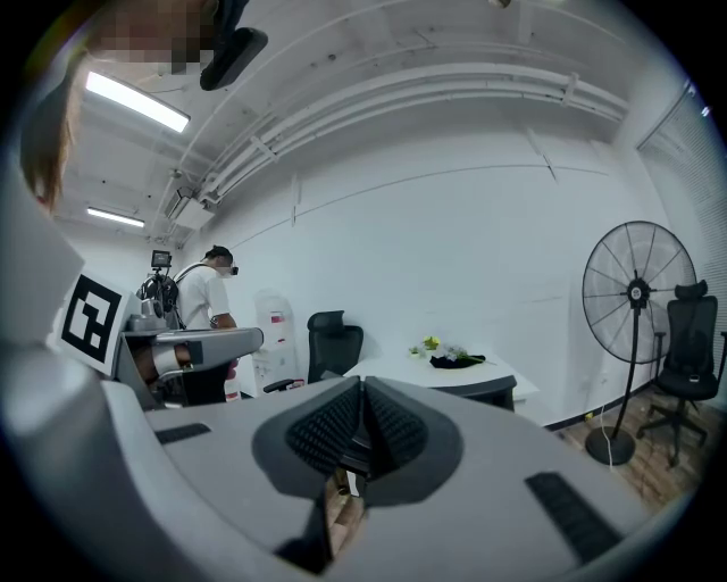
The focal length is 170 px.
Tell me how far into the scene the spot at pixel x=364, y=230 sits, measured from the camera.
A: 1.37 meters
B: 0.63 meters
A
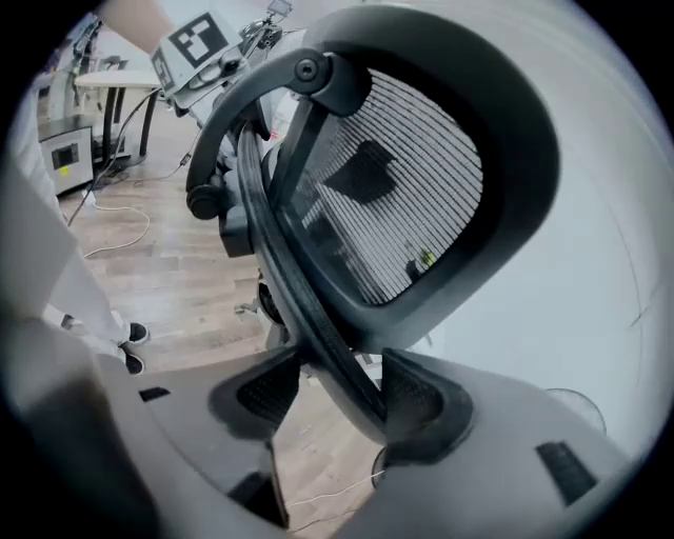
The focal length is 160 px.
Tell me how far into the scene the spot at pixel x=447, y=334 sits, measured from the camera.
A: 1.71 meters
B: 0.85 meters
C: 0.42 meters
B
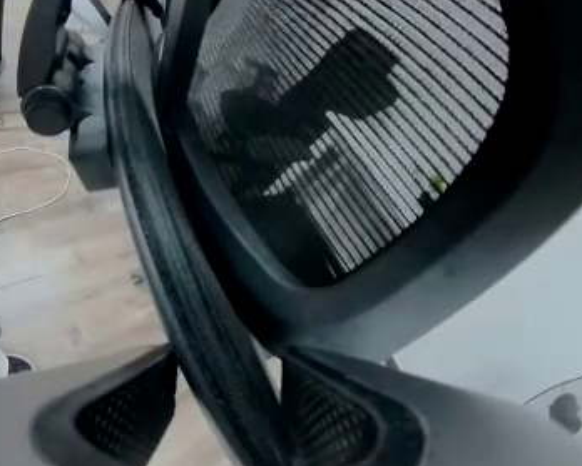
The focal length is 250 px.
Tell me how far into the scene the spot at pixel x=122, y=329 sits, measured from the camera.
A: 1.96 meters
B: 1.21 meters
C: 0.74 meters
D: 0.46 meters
C
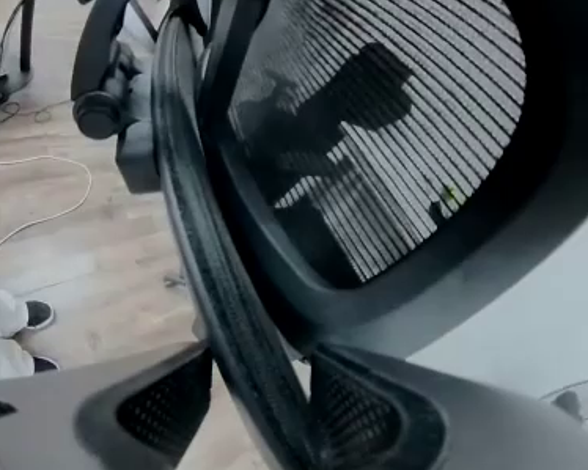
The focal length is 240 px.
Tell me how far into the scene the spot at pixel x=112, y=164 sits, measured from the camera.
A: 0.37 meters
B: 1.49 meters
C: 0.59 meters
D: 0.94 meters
D
